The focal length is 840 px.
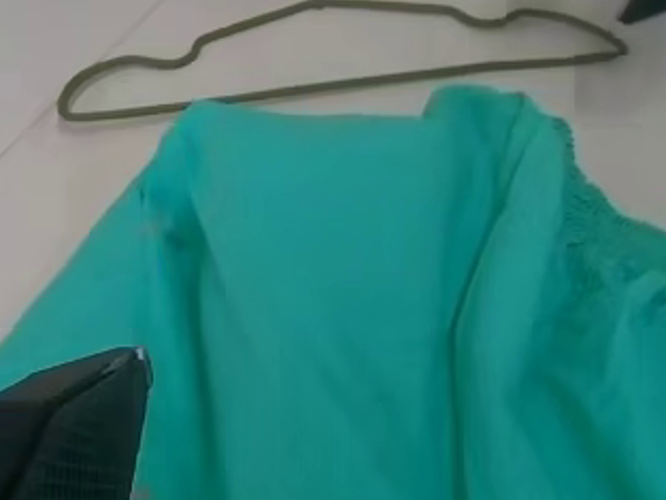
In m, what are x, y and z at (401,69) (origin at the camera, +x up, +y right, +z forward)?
(0.085, 0.033, 0.404)

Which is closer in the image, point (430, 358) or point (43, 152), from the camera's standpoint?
point (430, 358)

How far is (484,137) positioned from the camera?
1.005 feet

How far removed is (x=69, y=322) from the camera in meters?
0.251

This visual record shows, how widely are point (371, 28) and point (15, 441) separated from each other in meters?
0.382

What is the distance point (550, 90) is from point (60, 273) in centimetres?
23.6

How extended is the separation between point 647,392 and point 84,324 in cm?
16.5

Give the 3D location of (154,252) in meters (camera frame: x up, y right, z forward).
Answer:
(-0.001, -0.057, 0.274)

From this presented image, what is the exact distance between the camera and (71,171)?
0.343 m

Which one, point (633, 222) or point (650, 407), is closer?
point (650, 407)

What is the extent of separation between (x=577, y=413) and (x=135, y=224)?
155 millimetres

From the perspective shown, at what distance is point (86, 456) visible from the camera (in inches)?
3.27

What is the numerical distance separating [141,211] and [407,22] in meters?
0.207

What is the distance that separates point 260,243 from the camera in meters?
0.258

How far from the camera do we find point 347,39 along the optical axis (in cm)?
42.3

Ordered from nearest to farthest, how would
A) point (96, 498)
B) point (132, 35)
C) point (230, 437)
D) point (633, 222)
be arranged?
1. point (96, 498)
2. point (230, 437)
3. point (633, 222)
4. point (132, 35)

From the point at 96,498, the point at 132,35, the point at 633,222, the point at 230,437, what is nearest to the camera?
the point at 96,498

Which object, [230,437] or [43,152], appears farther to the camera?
[43,152]

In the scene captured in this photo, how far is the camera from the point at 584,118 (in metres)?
0.375

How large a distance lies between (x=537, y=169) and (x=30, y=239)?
0.184 meters

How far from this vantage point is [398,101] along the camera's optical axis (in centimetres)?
38.4

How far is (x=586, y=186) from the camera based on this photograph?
307 millimetres

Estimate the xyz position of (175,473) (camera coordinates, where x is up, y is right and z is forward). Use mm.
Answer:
(-62, -43, 232)
